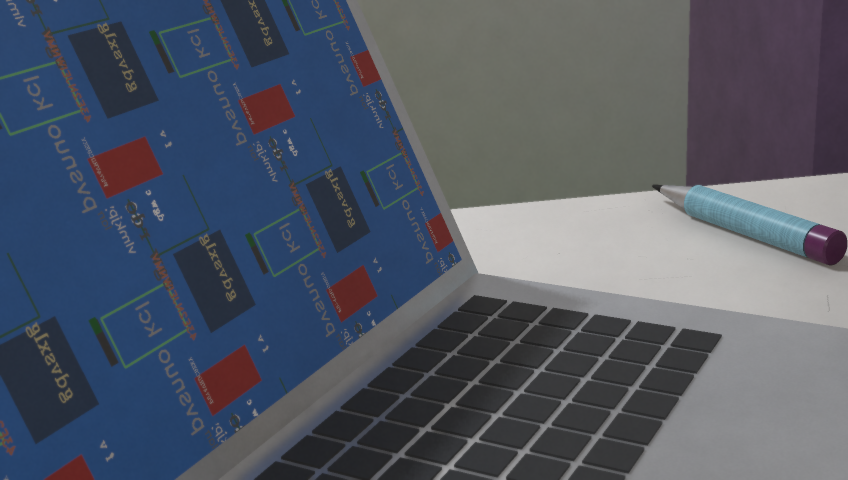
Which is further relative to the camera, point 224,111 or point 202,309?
point 224,111

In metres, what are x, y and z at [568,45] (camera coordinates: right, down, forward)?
(0.357, -0.480, 2.880)

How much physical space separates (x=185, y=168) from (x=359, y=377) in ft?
0.348

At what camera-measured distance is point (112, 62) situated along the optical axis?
0.403 meters

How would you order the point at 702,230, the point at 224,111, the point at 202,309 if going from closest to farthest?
the point at 202,309 < the point at 224,111 < the point at 702,230

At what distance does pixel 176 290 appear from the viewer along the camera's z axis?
39.7 centimetres

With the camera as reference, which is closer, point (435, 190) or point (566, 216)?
point (435, 190)

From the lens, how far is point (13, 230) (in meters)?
0.353

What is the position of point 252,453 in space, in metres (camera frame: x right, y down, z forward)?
(-0.059, 0.074, 0.405)

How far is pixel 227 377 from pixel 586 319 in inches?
6.40

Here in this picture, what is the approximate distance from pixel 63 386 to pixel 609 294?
252 millimetres

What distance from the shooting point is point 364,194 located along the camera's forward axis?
495 millimetres

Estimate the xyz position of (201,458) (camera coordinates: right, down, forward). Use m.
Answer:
(-0.074, 0.072, 0.386)

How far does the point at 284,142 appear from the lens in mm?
463

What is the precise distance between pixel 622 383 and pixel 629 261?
0.155 metres

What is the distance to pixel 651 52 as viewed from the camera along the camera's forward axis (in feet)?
9.205

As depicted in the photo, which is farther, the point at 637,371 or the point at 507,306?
the point at 507,306

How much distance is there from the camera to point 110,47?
0.404 m

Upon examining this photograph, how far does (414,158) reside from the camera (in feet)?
1.745

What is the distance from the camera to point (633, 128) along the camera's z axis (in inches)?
113.73

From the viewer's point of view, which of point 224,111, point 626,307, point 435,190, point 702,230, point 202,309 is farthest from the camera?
point 702,230

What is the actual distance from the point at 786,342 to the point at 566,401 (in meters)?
0.099

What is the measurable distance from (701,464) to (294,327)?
0.512ft
